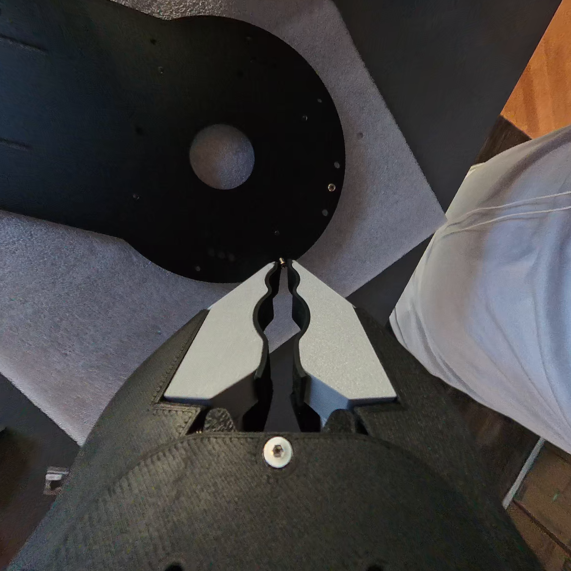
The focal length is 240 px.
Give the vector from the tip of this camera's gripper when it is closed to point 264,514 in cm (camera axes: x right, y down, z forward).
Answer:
(-0.3, 5.5, -11.1)

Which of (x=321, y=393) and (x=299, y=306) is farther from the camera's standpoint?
(x=299, y=306)

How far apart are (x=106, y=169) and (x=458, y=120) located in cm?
24.3

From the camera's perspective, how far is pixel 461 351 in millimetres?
261

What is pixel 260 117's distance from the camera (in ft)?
0.498

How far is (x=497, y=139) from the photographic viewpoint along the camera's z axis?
128.3 cm

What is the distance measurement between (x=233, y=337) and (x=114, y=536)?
50 millimetres

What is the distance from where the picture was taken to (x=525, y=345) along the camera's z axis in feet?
0.636

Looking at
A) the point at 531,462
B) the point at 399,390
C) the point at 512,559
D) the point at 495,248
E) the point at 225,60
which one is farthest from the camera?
the point at 531,462

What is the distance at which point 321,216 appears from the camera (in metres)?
0.162

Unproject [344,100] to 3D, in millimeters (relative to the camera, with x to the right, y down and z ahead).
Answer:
(40, -126, 163)

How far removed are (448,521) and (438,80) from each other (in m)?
0.243

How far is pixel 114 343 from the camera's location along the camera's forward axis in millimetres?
161

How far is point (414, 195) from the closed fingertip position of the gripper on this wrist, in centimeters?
11.3

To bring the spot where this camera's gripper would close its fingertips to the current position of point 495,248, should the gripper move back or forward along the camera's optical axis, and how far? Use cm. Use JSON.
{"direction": "forward", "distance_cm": 5.8}

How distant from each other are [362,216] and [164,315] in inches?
6.12

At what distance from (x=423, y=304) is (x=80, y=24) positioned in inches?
14.43

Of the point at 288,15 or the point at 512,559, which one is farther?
the point at 288,15

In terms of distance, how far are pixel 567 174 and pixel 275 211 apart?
0.752 ft

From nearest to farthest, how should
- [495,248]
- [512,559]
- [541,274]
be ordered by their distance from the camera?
[512,559] → [541,274] → [495,248]

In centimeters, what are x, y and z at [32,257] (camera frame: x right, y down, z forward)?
(-15.7, -1.7, 14.9)

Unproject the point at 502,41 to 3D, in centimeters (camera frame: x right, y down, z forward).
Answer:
(15.8, -17.8, 17.4)

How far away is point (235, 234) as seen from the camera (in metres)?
0.157

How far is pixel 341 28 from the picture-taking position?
157mm

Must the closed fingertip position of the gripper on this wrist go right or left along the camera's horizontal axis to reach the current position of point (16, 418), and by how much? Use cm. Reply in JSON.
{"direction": "left", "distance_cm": 55.3}

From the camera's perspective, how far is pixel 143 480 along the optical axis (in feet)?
0.152

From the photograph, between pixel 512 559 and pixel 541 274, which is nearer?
pixel 512 559
